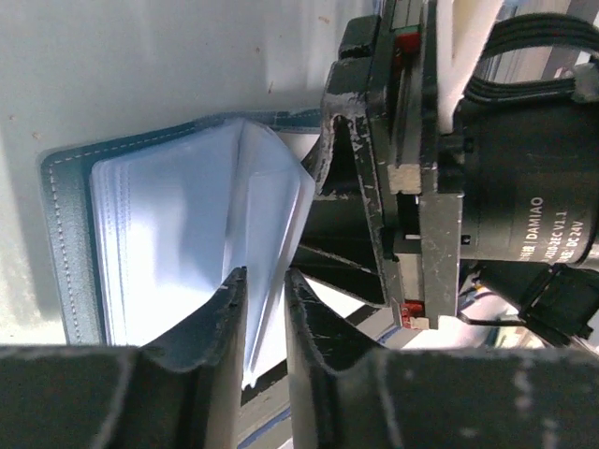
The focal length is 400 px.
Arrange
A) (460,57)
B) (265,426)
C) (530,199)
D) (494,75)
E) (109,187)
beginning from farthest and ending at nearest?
1. (265,426)
2. (494,75)
3. (109,187)
4. (530,199)
5. (460,57)

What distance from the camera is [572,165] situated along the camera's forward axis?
111 mm

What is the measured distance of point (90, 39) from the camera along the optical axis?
0.389 feet

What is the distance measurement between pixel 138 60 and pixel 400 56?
84 mm

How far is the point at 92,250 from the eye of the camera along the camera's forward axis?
0.497 feet

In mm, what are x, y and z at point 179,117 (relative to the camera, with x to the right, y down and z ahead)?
(-47, -41, 152)

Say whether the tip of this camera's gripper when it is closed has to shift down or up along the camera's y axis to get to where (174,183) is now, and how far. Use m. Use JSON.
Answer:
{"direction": "up", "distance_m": 0.035}

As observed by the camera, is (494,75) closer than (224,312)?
No

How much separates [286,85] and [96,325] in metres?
0.14

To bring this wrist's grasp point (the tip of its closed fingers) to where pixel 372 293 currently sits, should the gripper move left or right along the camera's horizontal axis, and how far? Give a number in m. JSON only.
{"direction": "right", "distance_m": 0.043}

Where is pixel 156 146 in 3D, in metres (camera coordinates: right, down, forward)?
(-0.053, -0.029, 0.146)

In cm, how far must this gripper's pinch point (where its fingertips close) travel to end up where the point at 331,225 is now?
3.5

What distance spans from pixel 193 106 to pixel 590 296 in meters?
0.44

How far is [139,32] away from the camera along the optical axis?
12.7 centimetres

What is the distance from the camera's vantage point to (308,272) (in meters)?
0.19

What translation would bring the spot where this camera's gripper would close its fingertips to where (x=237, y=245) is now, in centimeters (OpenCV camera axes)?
(-1.6, -1.0, 3.0)

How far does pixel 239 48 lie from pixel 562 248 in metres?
0.13

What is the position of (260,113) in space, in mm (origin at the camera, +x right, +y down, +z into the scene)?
(-18, -49, 178)

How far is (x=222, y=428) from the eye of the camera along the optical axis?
0.209 ft

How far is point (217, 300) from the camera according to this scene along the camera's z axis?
0.350ft

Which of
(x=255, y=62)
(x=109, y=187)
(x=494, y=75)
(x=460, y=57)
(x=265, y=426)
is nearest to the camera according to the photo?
(x=460, y=57)

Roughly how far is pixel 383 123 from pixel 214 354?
0.07 m

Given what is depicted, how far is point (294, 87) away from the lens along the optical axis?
18.3cm

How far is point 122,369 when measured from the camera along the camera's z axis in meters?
0.03

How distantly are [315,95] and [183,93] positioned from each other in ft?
0.23

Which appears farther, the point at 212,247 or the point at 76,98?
the point at 212,247

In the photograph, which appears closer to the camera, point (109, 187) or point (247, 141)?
point (109, 187)
